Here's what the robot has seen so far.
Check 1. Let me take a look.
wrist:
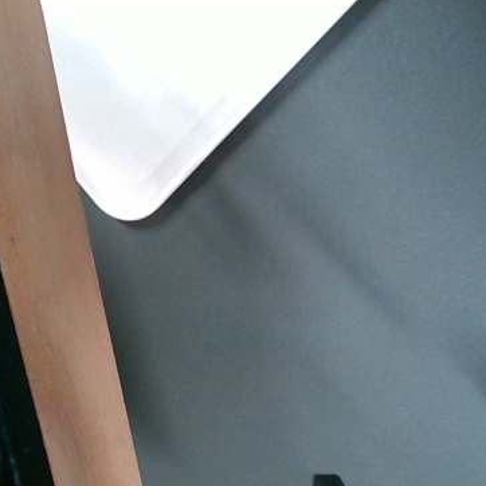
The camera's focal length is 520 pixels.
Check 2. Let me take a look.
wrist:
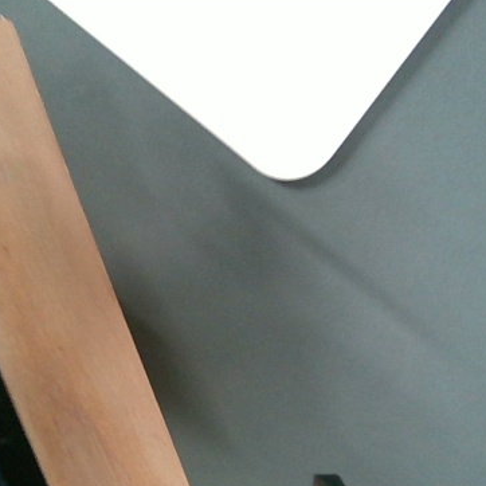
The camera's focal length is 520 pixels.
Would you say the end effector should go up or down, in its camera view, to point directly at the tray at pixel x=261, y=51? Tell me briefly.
Up in the wrist-cam view.
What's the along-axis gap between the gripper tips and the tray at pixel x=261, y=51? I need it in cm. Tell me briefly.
About 19.2 cm along the axis.
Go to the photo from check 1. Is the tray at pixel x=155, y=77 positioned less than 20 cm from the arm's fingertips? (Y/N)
N.
